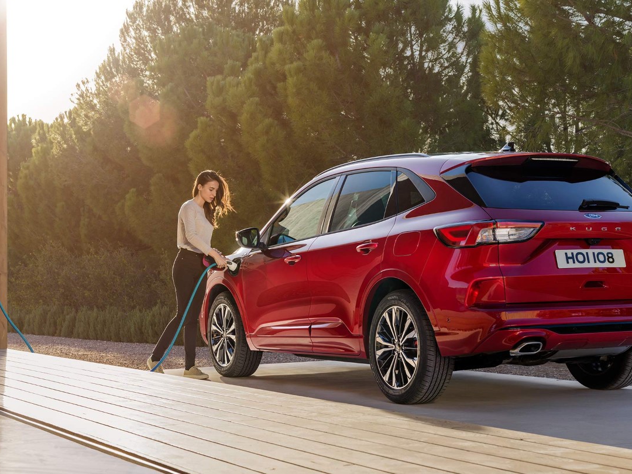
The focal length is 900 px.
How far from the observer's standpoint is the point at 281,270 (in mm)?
7570

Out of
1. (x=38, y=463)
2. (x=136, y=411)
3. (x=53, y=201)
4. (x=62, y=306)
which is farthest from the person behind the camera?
(x=53, y=201)

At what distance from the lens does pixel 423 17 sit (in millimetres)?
20327

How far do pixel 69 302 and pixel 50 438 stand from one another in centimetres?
2151

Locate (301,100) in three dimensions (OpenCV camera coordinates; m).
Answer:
(-0.33, -2.99, 19.88)

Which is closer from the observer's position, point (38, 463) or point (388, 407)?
point (38, 463)

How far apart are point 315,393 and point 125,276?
18.5 metres

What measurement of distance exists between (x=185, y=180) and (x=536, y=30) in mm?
13069

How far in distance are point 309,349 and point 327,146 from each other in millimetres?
13035

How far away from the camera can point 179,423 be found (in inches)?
188

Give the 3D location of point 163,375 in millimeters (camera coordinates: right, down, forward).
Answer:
(-1155, 1049, 6897)

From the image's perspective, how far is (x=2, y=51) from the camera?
10.4 meters

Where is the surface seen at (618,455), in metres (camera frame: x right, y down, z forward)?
(1.30, 0.93, 3.83)

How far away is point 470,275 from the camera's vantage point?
5502mm

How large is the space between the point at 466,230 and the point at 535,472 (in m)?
2.25

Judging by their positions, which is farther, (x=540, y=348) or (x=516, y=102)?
(x=516, y=102)

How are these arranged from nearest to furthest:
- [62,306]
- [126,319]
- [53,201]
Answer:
[126,319] → [62,306] → [53,201]

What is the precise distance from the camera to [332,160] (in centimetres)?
2012

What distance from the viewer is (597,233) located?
567 cm

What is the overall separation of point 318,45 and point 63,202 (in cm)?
1340

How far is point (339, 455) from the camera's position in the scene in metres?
3.93

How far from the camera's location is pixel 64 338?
19040 millimetres
